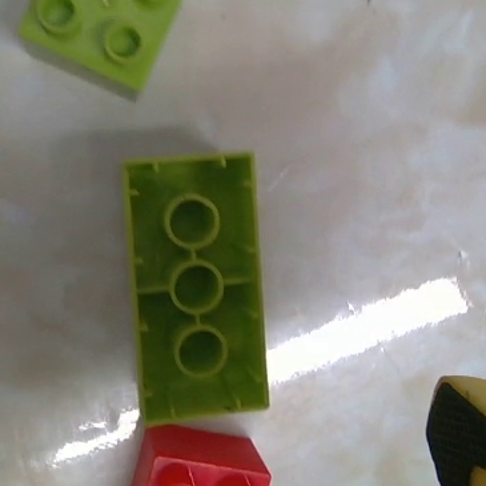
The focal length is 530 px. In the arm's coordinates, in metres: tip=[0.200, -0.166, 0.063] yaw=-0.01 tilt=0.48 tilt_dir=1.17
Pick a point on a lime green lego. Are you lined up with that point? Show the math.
Lime green lego: at (189, 204)
Spot straight below the gripper: (166, 344)
Error right in the image ≈ 0.006 m
Error up in the image ≈ 0.034 m
Image right, in the arm's axes = (cos(yaw), sin(yaw)) = (cos(-0.01), sin(-0.01)) = (1.000, -0.010)
Image up, in the arm's axes = (-sin(yaw), cos(yaw)) = (0.010, 1.000)
Move = error right × image right + error up × image up = 0.006 × (1.000, -0.010) + 0.034 × (0.010, 1.000) = (0.006, 0.034) m
Goal = tip + move = (0.200, -0.166) + (0.006, 0.034) = (0.206, -0.132) m
Length of the move = √(0.006² + 0.034²) = 0.035 m
Lined up (within 0.02 m)? 0.035 ≥ 0.02, so no
